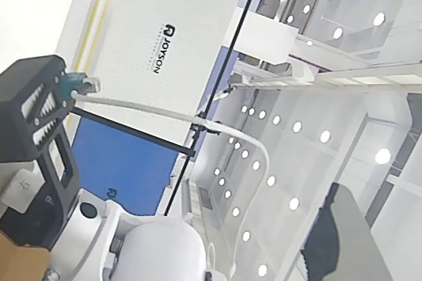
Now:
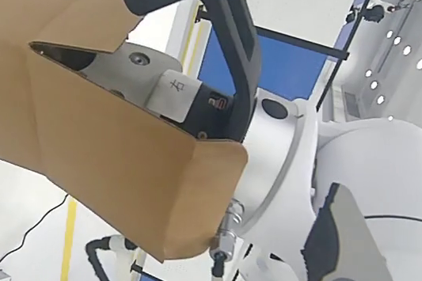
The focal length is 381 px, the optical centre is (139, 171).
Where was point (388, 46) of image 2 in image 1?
[230, 150]
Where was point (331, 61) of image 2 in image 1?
[181, 158]
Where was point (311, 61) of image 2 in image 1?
[167, 156]
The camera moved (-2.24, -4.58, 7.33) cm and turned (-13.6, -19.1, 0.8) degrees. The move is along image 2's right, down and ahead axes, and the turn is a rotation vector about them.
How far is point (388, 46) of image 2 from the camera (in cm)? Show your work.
In image 1: (230, 150)
Lens distortion: too large to triangulate
Estimated depth ≈ 615.4 cm
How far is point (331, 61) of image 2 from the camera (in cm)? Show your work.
In image 1: (181, 158)
Lens distortion: small
With the camera's turn undone = (181, 158) rotated by (13.6, 19.1, -0.8) degrees = (324, 56)
Shift in x = 324 − 331 = -7 px, too small to triangulate
Estimated depth ≈ 277.1 cm
